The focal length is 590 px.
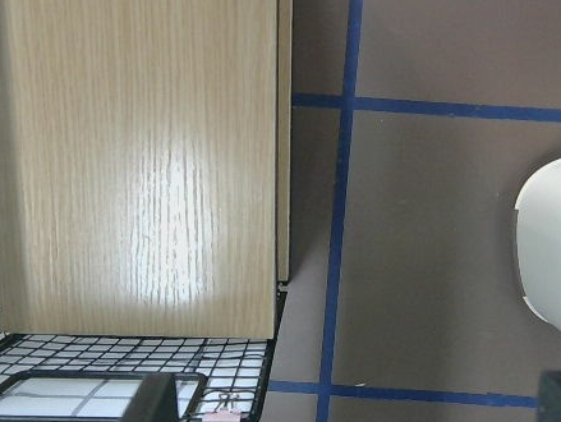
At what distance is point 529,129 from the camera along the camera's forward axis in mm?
462

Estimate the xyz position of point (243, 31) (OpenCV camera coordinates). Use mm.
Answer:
(-27, -130, 442)

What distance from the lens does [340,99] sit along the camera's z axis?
467 millimetres

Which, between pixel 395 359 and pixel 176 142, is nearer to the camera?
pixel 176 142

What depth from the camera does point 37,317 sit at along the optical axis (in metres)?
0.437

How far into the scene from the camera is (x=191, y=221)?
1.435 feet

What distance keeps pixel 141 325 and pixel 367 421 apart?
20.1 centimetres

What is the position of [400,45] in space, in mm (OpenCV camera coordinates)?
(93, -128, 464)

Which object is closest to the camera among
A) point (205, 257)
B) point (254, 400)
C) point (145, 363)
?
point (254, 400)

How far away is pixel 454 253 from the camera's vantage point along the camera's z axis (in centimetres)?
47.0

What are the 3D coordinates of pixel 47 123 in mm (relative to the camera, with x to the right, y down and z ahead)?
(-159, -60, 418)

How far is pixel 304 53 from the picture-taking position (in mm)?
464

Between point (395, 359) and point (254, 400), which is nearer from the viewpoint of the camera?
point (254, 400)

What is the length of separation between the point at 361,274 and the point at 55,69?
26.8 centimetres

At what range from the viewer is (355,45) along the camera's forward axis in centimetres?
46.5

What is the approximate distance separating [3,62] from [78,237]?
0.128 metres

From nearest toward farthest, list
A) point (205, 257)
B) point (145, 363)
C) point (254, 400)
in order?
point (254, 400)
point (145, 363)
point (205, 257)

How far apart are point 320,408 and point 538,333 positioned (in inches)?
7.45

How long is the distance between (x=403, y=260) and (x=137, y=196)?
21.1cm

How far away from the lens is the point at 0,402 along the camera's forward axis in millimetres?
351

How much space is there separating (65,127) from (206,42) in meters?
0.115

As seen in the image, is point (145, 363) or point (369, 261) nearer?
point (145, 363)

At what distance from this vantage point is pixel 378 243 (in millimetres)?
472
